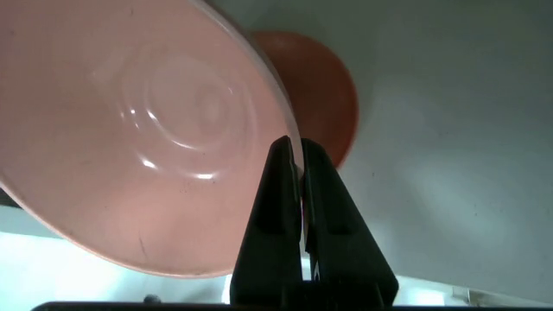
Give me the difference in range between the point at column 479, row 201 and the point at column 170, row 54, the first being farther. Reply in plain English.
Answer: Behind the point at column 170, row 54, at a greater camera distance, sits the point at column 479, row 201, by 3.9 centimeters.
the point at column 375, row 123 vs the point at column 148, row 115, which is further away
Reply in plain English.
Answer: Of the point at column 375, row 123 and the point at column 148, row 115, the one with the larger depth is the point at column 375, row 123.
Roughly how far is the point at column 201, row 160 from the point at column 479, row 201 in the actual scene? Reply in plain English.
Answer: The point at column 201, row 160 and the point at column 479, row 201 are 18.6 centimeters apart.
